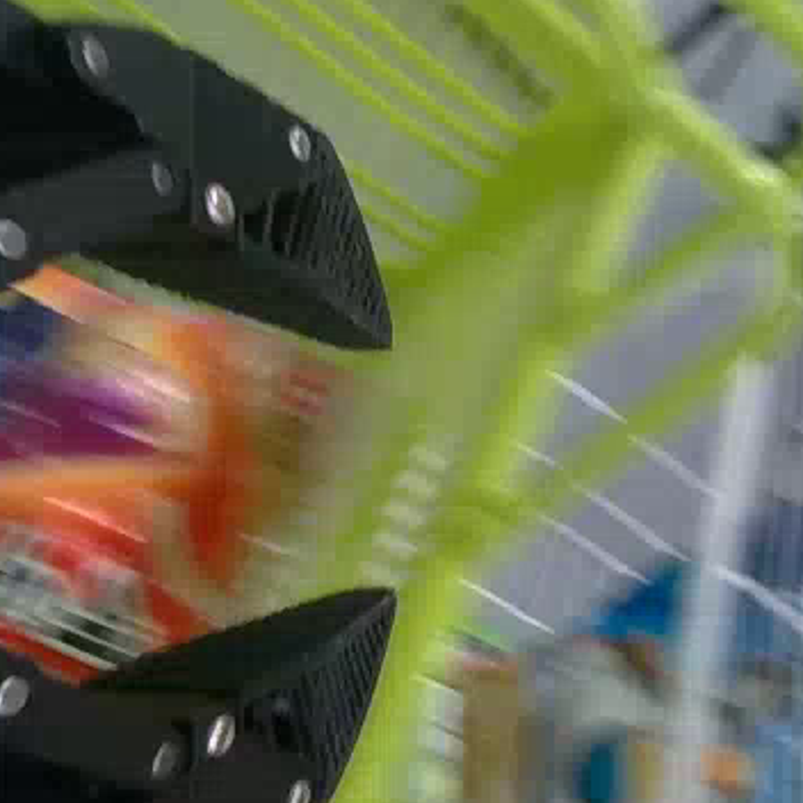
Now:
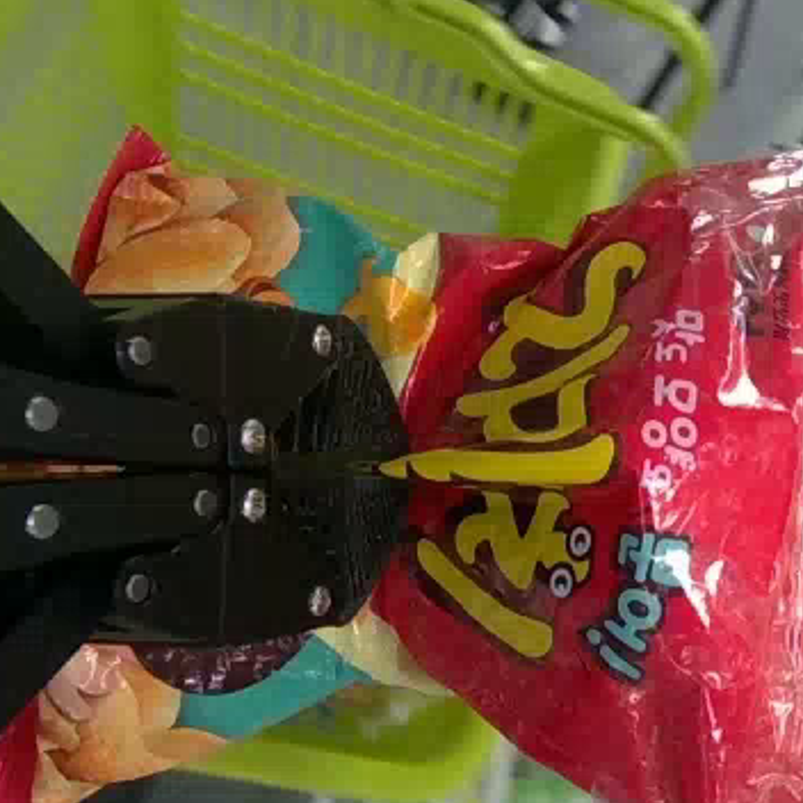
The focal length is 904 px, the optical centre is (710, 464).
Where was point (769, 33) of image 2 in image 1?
[758, 65]
